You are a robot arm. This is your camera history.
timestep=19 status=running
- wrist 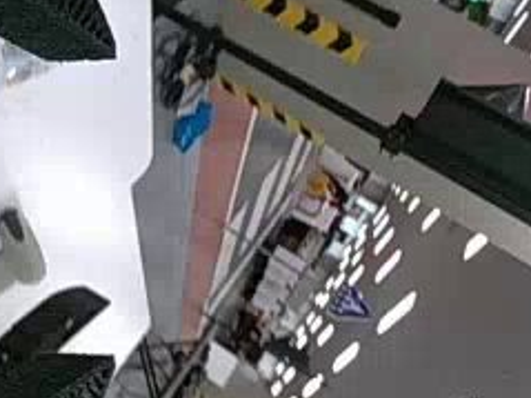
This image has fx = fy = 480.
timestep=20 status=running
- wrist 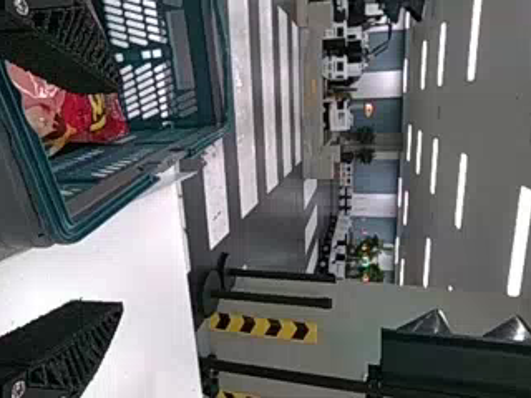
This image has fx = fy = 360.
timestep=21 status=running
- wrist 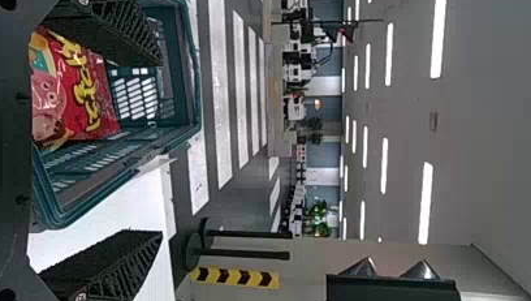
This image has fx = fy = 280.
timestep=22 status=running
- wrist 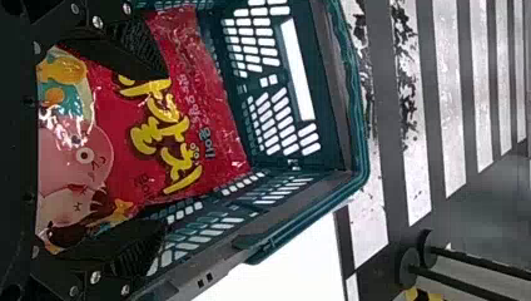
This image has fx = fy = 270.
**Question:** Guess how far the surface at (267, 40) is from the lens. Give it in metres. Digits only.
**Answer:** 0.25

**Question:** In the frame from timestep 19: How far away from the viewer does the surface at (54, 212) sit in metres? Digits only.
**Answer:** 0.73

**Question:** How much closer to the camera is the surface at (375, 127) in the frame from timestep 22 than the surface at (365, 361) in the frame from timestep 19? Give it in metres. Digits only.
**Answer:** 5.60

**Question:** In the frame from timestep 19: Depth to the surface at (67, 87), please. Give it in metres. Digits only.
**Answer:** 0.60

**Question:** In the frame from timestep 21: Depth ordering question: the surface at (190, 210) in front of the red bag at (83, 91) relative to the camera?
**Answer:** Nope.

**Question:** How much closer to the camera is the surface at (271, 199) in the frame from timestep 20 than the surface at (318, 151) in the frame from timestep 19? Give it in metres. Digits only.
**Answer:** 5.25

